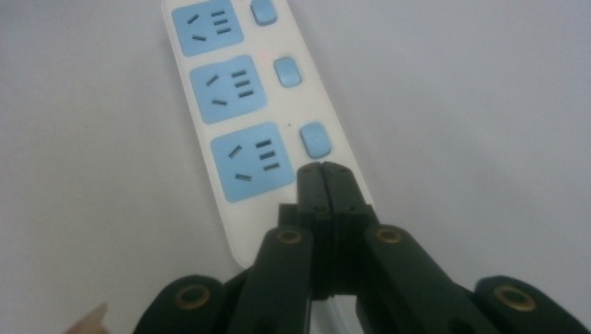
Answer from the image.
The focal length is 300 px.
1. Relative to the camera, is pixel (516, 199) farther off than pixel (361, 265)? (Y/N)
Y
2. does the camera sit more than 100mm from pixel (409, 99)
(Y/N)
Y
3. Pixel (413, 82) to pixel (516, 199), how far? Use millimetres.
95mm
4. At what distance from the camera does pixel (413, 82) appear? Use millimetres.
200mm
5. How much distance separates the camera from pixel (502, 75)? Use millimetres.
205mm
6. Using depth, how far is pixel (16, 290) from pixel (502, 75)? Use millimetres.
314mm
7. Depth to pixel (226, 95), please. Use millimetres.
158mm
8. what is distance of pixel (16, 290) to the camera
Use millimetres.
154mm
